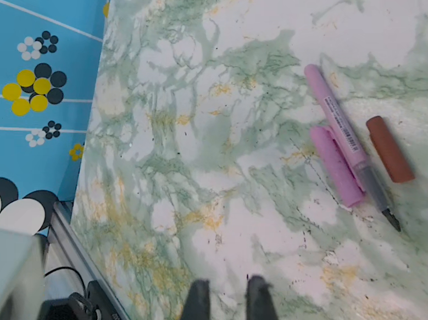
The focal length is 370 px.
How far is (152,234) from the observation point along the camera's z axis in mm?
458

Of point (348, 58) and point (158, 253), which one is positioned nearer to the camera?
point (348, 58)

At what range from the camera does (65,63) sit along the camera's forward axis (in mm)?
643

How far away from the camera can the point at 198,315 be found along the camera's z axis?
0.269 feet

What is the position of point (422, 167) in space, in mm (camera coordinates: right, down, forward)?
(125, 3, 224)

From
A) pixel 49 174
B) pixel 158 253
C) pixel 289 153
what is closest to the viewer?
pixel 289 153

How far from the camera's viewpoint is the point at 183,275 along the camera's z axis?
40.9 centimetres

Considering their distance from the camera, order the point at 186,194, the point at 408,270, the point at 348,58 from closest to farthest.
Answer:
the point at 408,270, the point at 348,58, the point at 186,194

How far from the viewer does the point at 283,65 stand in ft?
0.989

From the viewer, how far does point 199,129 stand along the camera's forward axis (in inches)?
15.26

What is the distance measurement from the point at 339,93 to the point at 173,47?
229 millimetres

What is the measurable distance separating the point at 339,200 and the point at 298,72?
0.097m

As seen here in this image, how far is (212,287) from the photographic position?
0.372 meters

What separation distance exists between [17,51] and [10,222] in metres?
0.291

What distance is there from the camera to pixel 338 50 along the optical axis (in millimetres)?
263

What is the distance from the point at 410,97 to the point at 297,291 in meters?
0.159

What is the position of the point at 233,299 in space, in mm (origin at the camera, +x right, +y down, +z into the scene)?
(18, 112, 351)

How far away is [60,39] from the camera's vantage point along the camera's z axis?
2.045ft

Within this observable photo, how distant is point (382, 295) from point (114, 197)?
37.9cm

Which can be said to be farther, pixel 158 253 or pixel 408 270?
pixel 158 253

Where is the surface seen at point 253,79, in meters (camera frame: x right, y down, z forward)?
(0.037, -0.070, 0.328)

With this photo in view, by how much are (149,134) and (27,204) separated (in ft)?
1.192
